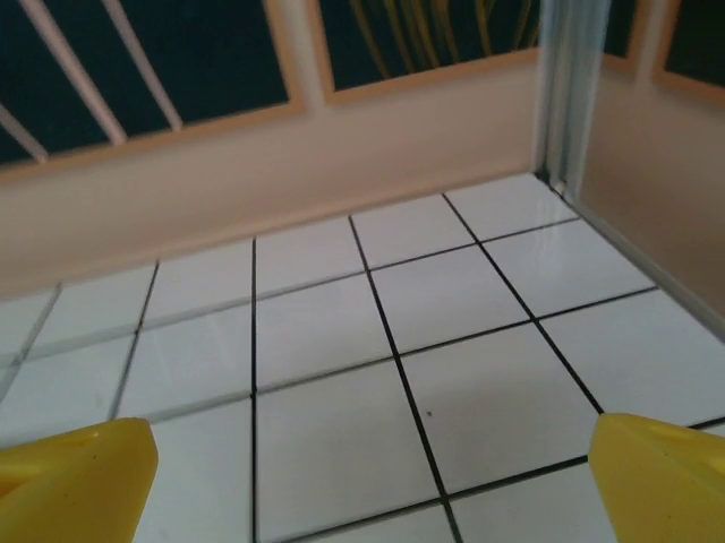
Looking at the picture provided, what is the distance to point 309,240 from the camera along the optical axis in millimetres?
437

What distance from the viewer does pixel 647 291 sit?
0.32 metres

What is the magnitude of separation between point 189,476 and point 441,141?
15.01 inches

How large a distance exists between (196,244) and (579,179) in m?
0.41

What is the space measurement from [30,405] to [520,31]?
52.7cm

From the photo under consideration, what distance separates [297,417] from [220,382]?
0.227 ft

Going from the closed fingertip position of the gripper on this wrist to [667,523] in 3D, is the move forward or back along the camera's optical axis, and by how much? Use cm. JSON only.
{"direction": "back", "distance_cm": 2.2}

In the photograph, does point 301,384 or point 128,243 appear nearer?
point 301,384

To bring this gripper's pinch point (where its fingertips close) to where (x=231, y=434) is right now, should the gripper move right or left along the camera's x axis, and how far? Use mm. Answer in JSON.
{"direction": "left", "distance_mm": 84}

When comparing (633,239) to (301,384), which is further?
(633,239)

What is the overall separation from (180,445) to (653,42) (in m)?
0.46

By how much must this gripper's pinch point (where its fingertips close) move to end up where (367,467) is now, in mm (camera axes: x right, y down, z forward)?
(1, 72, 155)

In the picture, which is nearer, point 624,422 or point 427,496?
point 624,422

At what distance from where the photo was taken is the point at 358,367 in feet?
1.01

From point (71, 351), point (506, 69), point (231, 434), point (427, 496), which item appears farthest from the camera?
point (506, 69)

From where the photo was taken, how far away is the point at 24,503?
0.06 meters

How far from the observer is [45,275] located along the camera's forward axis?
1.535ft

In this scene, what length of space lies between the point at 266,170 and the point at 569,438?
35.6 cm

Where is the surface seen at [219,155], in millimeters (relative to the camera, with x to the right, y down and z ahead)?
(-140, -118, 437)

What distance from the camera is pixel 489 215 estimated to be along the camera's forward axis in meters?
0.42

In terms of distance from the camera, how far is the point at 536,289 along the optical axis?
0.34 meters

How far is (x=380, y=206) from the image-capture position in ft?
1.59

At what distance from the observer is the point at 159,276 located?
43.1 cm

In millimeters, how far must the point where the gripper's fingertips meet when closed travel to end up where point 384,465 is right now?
171

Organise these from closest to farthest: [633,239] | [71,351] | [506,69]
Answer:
1. [71,351]
2. [633,239]
3. [506,69]

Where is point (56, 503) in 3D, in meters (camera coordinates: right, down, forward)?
(-0.046, 0.034, 0.066)

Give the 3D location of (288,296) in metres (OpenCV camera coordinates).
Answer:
(-0.062, 0.017, 0.376)
